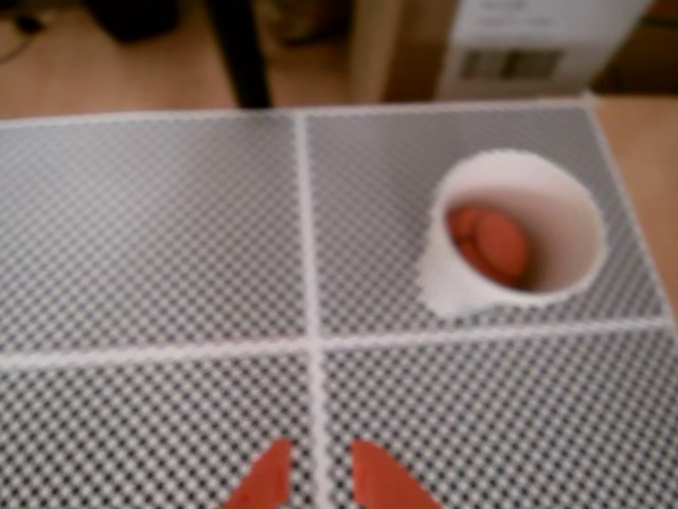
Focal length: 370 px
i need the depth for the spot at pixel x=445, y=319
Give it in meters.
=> 0.281 m
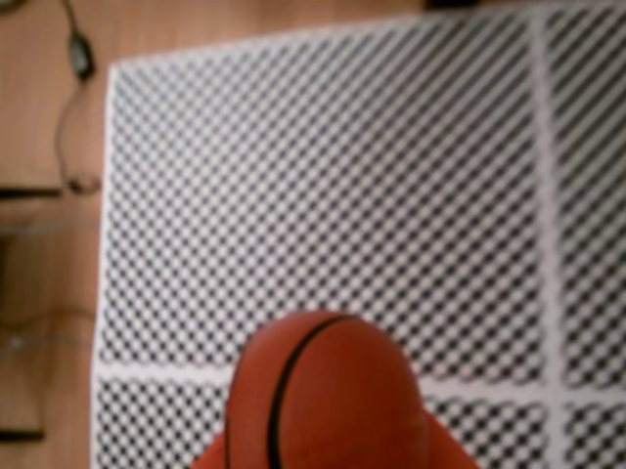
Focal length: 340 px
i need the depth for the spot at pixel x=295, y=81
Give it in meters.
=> 0.227 m
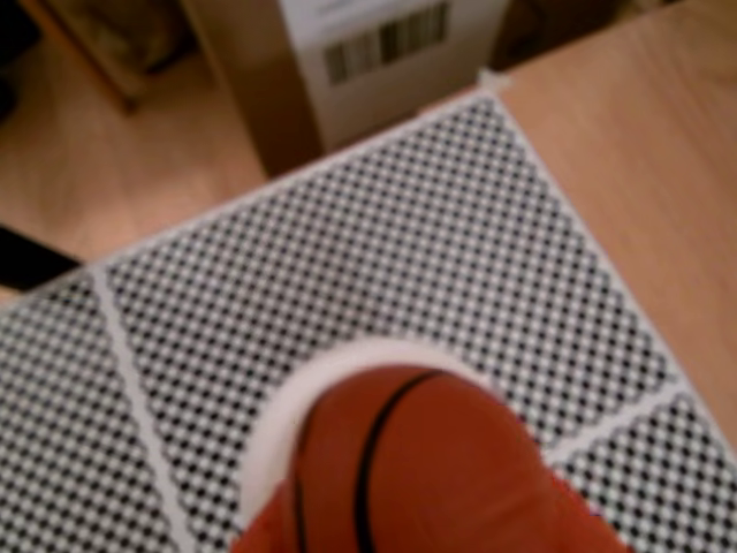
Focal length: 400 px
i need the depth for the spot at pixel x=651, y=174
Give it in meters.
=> 0.246 m
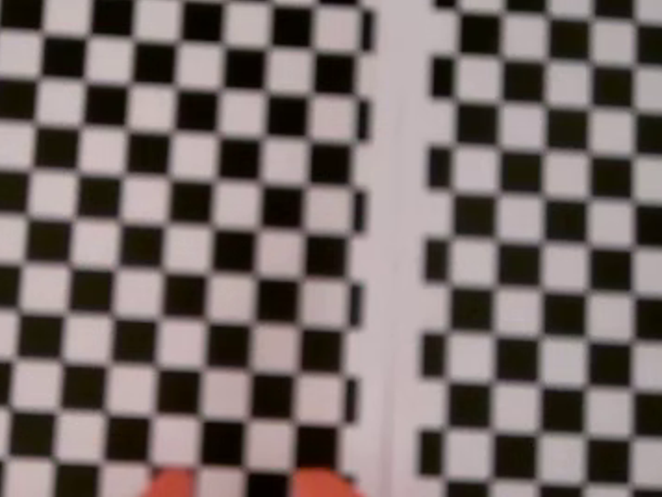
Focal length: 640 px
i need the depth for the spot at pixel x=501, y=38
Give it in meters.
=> 0.099 m
